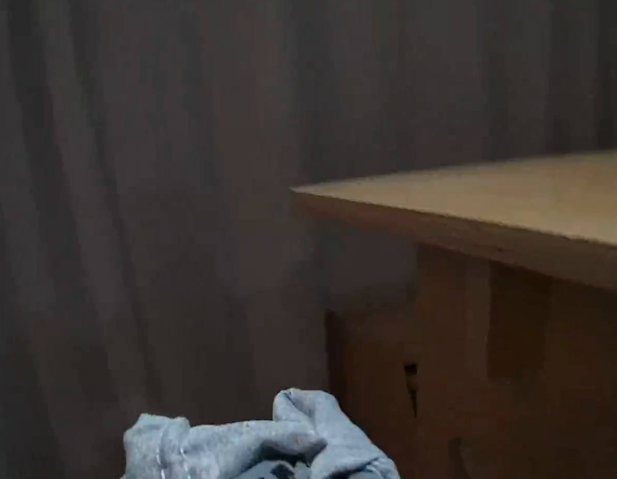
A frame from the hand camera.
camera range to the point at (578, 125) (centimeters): 128.0
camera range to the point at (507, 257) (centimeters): 22.0
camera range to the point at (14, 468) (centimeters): 86.1
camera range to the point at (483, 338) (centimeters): 28.3
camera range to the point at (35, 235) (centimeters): 82.0
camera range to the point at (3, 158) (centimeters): 78.5
